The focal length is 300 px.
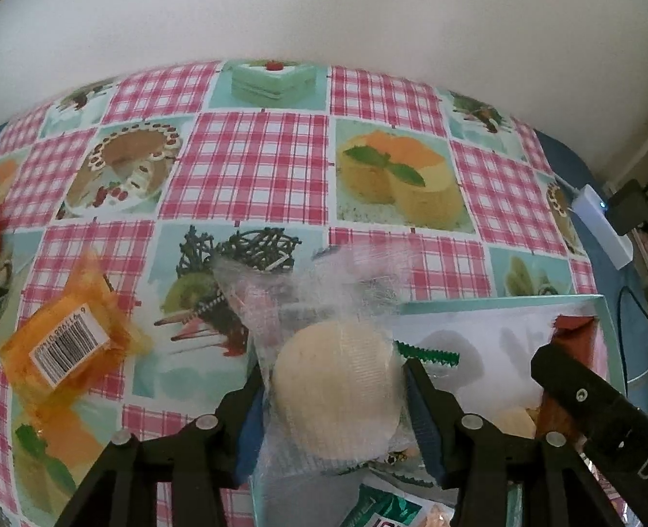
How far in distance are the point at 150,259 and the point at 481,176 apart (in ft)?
0.957

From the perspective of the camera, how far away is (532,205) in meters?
0.254

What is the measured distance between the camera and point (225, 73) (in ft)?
0.838

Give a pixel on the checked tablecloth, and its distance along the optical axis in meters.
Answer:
(260, 160), 0.223 meters

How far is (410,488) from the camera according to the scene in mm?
110

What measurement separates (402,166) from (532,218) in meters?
0.146

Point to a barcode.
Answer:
[67, 349]

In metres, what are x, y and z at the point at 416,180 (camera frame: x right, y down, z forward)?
(0.076, -0.071, 0.235)

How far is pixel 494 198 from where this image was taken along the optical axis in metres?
0.246

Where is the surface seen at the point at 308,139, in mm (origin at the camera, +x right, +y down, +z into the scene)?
(-14, -106, 238)

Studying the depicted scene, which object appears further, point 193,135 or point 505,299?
point 193,135

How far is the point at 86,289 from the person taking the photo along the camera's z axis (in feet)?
0.414

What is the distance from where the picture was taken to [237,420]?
7.3 cm

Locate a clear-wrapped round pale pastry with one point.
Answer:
[338, 388]

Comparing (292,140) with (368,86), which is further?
(368,86)

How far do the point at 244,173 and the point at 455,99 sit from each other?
0.265 metres

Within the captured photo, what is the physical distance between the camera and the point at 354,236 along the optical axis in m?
0.200

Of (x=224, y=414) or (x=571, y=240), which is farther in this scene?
(x=571, y=240)

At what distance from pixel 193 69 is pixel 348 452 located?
0.360 meters

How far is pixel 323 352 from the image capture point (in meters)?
0.096
